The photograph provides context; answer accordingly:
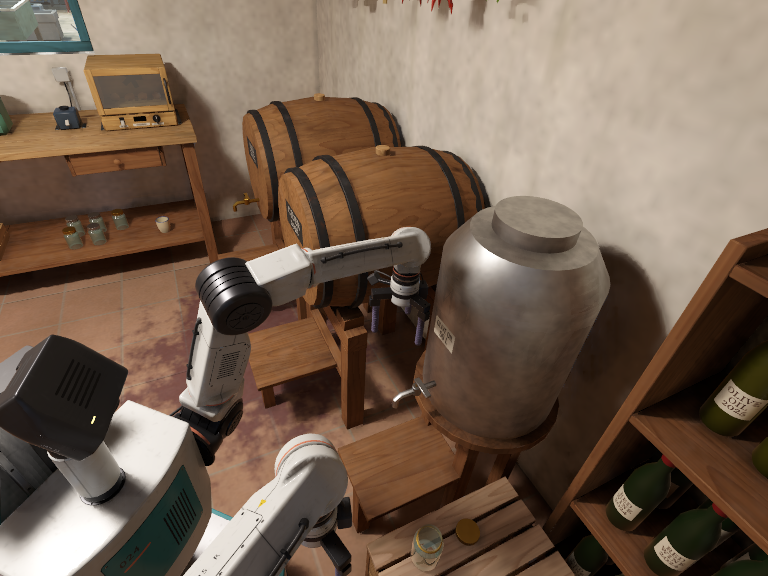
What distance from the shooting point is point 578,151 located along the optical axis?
1201mm

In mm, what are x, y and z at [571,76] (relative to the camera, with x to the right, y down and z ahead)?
(511, -576, 1166)

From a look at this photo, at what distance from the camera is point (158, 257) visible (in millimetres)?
2857

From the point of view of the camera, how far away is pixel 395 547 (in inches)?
43.34

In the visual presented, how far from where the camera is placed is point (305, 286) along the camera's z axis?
2.546 feet

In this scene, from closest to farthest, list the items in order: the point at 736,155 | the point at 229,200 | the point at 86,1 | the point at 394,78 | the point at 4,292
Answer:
the point at 736,155 < the point at 394,78 < the point at 86,1 < the point at 4,292 < the point at 229,200

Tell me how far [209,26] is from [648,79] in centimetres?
250.6

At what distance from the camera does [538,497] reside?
5.660ft

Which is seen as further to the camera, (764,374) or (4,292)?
(4,292)

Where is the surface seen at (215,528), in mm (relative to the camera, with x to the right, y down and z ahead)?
(-523, 747, 1330)

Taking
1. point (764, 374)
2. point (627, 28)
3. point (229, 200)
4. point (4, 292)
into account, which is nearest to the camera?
point (764, 374)

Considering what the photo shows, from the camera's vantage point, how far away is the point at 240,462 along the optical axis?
1.771 meters

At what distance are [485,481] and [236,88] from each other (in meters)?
2.718

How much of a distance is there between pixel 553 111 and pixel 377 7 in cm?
124.6

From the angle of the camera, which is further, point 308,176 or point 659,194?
point 308,176

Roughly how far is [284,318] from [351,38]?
5.266 ft

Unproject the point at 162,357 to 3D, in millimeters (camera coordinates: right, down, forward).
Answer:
(-1131, 355, 2186)

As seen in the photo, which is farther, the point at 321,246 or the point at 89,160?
the point at 89,160

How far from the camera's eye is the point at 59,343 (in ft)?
1.929

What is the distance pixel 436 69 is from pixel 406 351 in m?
1.359

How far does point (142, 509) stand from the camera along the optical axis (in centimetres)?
71.7

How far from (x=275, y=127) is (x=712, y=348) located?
1680mm

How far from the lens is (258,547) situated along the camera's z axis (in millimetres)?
465
